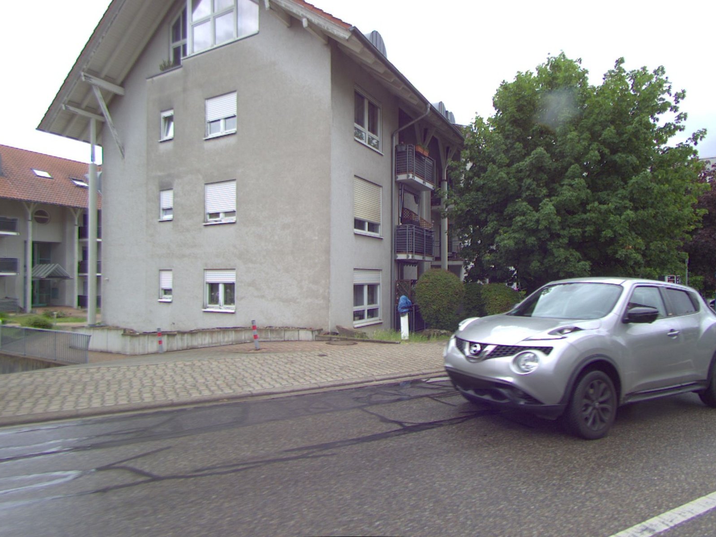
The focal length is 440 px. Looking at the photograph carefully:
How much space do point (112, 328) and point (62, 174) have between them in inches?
1114

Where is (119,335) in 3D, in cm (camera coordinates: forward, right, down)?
(1581, -856, 233)

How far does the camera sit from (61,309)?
99.1ft

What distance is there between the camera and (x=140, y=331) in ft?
50.0

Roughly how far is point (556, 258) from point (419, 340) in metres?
5.37

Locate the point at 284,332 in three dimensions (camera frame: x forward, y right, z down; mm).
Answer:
(12231, -2028, 1699)

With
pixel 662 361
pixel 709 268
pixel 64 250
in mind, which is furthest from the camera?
pixel 64 250

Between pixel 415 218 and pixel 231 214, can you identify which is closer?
pixel 231 214

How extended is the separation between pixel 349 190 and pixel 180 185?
6.18 meters

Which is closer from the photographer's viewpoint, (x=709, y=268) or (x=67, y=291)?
(x=709, y=268)

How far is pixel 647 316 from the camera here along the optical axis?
486cm

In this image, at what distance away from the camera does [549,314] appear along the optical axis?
202 inches

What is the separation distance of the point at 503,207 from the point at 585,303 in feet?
24.6

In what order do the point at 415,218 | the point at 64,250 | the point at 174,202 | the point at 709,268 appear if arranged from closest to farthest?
the point at 174,202 < the point at 415,218 < the point at 709,268 < the point at 64,250

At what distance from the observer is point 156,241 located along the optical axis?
15.9 m

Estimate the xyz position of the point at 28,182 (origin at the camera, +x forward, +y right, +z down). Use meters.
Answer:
(33.43, -24.94, -6.26)

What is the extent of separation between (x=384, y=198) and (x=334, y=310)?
15.9 feet

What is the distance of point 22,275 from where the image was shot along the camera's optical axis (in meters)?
33.8

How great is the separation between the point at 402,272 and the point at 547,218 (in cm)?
796

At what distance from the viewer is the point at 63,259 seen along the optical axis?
119ft

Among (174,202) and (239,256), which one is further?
(174,202)

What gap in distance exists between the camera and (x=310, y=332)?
466 inches

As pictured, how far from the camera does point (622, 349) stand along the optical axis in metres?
4.55
